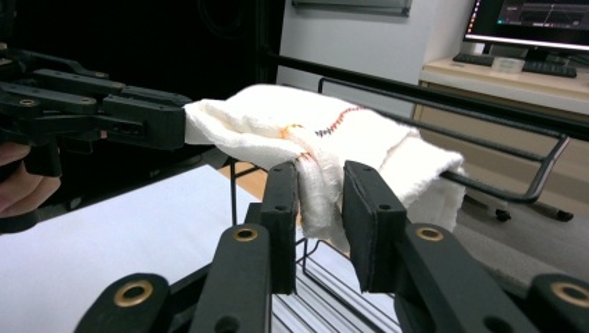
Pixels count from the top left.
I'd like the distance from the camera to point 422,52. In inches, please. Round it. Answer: about 48 inches
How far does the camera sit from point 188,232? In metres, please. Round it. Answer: about 0.47 metres
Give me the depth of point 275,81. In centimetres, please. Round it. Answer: about 157 centimetres
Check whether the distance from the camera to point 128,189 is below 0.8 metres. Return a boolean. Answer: false
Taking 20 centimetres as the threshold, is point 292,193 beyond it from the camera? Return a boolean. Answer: false
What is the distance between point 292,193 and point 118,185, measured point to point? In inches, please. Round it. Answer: about 68 inches
